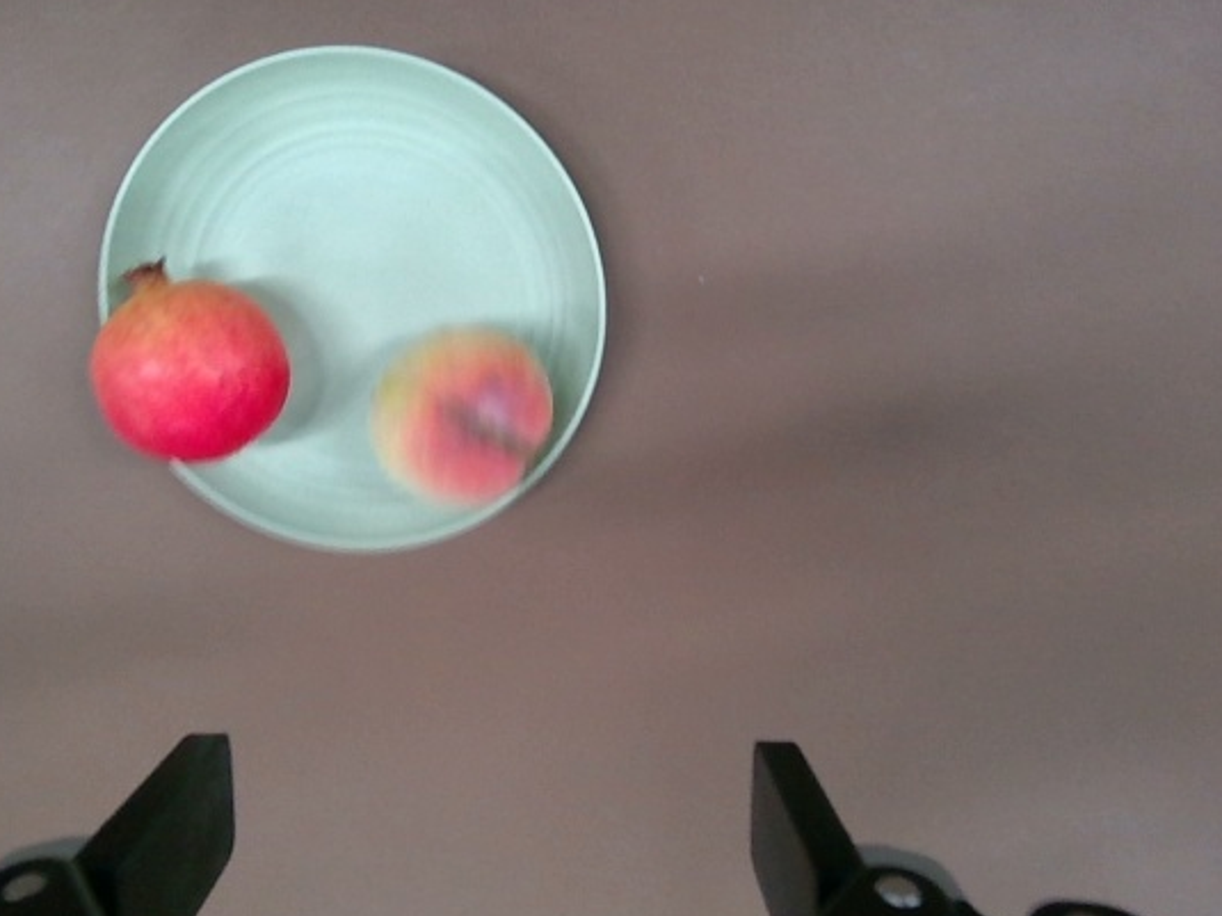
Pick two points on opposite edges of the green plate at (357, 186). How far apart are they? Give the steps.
True size ~ 22.7 cm
Edges: (248, 64), (469, 526)
Apparent size = sqrt((469 - 248)**2 + (526 - 64)**2) = 512 px
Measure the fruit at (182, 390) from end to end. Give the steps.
True size ~ 7.7 cm
Edges: (159, 456), (221, 284)
Apparent size = sqrt((221 - 159)**2 + (456 - 284)**2) = 183 px
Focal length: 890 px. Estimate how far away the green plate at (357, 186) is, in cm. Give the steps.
Distance = focal length * true size / apparent size = 890 * 22.7 / 512 = 39.5 cm
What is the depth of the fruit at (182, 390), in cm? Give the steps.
Distance = focal length * true size / apparent size = 890 * 7.7 / 183 = 37.4 cm
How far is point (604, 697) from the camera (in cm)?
47.7
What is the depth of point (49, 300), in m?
0.418
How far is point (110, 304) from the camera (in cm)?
39.8
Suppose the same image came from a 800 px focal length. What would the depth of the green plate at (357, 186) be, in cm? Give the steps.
Distance = focal length * true size / apparent size = 800 * 22.7 / 512 = 35.5 cm
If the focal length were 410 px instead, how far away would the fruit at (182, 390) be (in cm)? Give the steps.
Distance = focal length * true size / apparent size = 410 * 7.7 / 183 = 17.3 cm
